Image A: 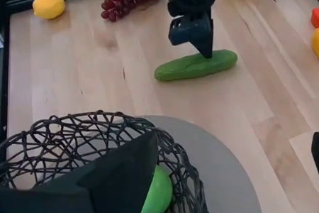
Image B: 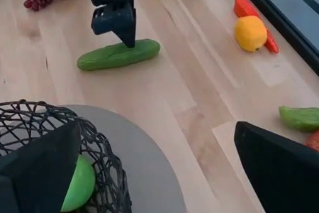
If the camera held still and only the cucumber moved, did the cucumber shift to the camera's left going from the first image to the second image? Yes
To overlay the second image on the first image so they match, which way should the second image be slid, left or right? Right
